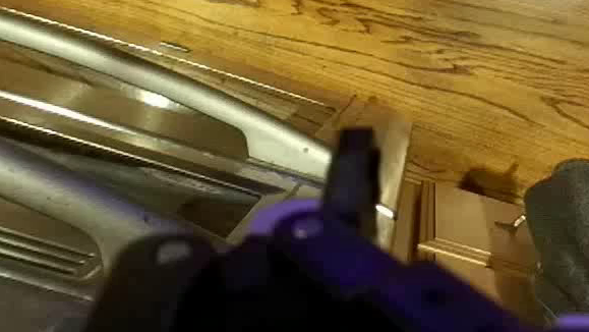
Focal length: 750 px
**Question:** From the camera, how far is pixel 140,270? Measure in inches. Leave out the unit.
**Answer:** 4.4

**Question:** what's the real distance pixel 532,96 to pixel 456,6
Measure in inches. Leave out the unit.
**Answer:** 7.6

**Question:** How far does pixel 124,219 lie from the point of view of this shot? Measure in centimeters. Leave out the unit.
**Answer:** 40.5

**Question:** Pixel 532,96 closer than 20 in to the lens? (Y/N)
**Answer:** N

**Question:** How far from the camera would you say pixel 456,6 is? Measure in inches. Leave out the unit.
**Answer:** 46.0

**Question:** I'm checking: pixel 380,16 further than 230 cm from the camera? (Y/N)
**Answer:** N

